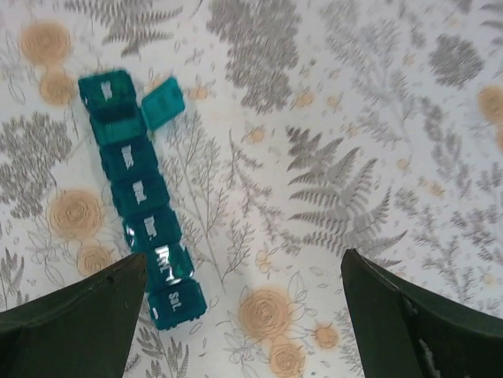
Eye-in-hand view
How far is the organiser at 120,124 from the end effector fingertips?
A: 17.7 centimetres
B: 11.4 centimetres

A: 17.7 centimetres

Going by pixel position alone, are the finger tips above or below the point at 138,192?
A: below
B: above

A: below

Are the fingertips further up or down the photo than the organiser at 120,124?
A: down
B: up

A: down

